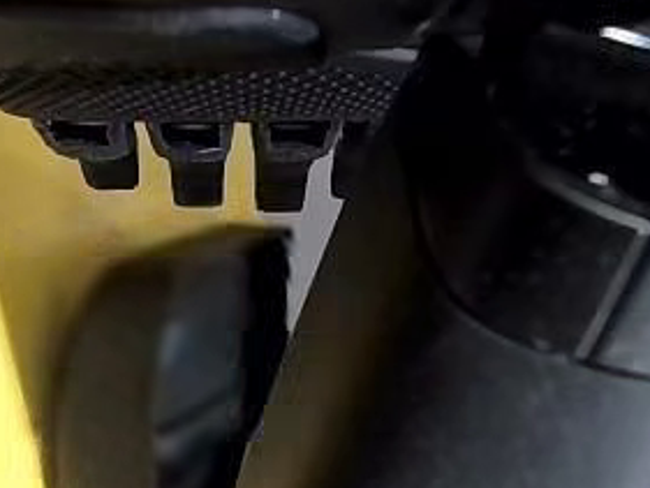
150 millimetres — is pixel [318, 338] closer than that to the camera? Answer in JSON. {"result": true}
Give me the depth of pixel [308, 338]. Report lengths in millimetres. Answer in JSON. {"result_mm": 73}
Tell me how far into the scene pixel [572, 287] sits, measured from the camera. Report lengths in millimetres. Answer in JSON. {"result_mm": 59}
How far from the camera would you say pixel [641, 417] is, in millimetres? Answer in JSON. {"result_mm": 64}
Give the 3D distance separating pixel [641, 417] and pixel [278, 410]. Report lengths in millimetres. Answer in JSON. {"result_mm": 36}
